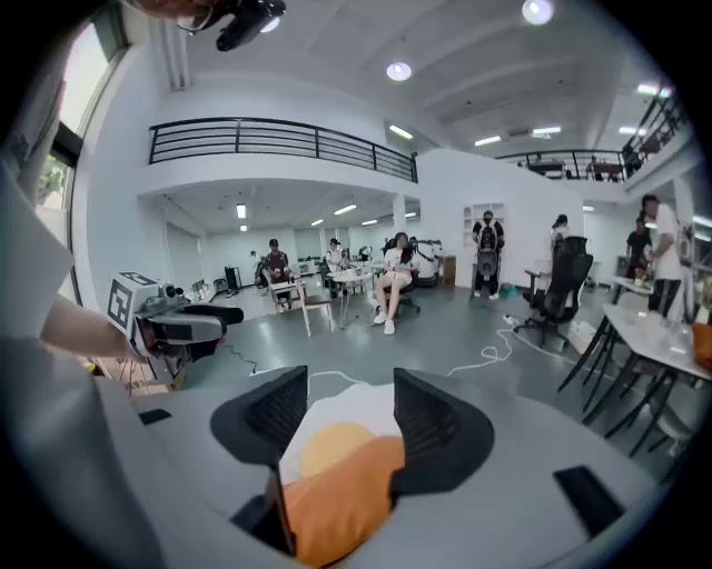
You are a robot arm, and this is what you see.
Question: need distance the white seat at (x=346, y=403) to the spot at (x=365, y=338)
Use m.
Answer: ~1.11 meters.

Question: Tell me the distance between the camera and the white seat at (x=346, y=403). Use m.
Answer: ~0.78 meters.

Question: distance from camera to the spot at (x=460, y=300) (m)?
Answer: ~2.66 meters.

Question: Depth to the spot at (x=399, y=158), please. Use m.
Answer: ~4.10 meters.

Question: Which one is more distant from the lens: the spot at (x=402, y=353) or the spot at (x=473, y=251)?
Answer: The spot at (x=473, y=251).

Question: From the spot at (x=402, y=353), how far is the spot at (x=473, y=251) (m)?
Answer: ~3.30 meters.

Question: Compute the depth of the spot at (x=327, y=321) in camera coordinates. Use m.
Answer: ~2.41 meters.

